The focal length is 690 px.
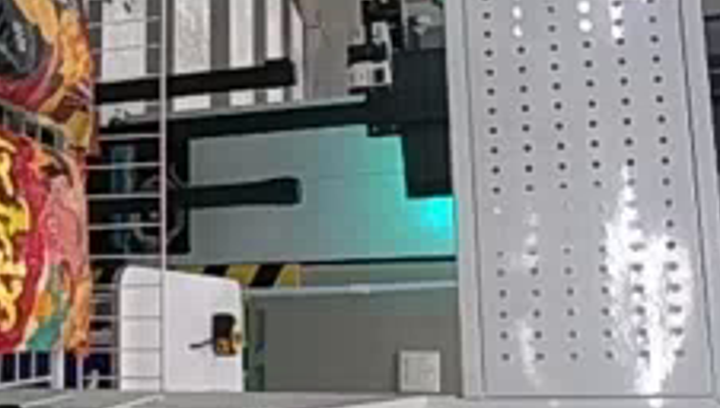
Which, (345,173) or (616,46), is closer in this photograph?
(616,46)

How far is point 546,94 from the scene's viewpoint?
1.879 ft

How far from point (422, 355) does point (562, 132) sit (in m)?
1.663

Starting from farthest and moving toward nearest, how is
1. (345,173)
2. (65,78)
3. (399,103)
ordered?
1. (345,173)
2. (399,103)
3. (65,78)

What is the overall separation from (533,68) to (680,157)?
13.0 cm

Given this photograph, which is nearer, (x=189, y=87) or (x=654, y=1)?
(x=654, y=1)

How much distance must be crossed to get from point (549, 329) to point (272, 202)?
4.153 feet

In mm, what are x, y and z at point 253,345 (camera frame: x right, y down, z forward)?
(-353, 465, 2227)

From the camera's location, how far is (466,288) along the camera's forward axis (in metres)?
0.542

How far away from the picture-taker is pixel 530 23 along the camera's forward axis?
0.590 metres

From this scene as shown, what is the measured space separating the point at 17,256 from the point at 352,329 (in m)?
1.806

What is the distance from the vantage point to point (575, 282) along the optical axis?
53.6cm

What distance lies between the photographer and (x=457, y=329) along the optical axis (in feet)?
7.049

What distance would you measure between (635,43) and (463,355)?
285mm

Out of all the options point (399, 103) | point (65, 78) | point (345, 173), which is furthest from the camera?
point (345, 173)

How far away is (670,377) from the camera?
1.696ft

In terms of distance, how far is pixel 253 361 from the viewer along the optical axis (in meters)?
2.219

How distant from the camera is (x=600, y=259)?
538mm

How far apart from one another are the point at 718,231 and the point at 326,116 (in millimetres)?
1037

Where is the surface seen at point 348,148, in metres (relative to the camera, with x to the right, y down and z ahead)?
(-0.038, -0.157, 1.984)

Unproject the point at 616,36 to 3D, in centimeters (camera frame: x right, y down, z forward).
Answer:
(20.3, -13.4, 58.3)

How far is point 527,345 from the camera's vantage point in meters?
0.531

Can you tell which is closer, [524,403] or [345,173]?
[524,403]
